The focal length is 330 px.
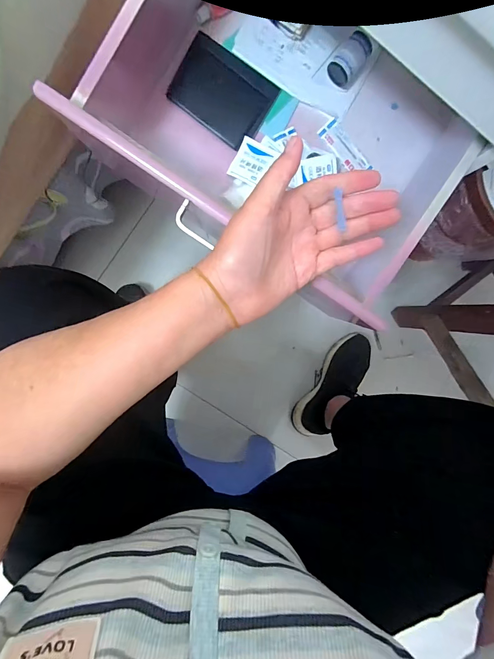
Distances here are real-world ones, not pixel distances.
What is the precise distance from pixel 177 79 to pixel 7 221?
10.28 inches

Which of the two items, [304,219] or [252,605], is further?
[304,219]

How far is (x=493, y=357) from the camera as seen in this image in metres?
0.78

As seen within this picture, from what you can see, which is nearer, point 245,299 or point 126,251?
point 245,299

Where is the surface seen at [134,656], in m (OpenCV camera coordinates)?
(-0.056, 0.164, 0.164)

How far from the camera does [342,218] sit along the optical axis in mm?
254

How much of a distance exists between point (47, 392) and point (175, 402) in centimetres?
49.7

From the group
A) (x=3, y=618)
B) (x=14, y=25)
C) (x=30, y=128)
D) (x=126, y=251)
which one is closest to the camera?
(x=3, y=618)

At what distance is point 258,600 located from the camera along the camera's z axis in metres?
0.20

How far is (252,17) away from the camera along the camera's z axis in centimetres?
37.9

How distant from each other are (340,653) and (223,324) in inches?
7.91

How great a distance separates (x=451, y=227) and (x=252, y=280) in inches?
18.45

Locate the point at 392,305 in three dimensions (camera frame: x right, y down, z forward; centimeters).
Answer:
(34.3, -5.7, 77.1)

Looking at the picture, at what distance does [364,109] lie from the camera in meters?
0.41

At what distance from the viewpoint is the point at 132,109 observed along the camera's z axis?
35.7cm

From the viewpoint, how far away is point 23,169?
355 mm

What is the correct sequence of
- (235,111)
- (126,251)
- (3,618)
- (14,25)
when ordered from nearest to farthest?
1. (3,618)
2. (14,25)
3. (235,111)
4. (126,251)

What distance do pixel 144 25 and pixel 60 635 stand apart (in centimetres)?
48.0

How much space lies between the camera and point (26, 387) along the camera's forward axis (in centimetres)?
20.7

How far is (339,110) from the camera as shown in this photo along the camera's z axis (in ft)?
1.32

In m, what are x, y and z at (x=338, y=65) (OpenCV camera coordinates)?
(0.104, -0.300, 0.372)

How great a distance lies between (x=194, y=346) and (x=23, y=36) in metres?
0.30

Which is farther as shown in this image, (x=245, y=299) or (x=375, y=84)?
(x=375, y=84)
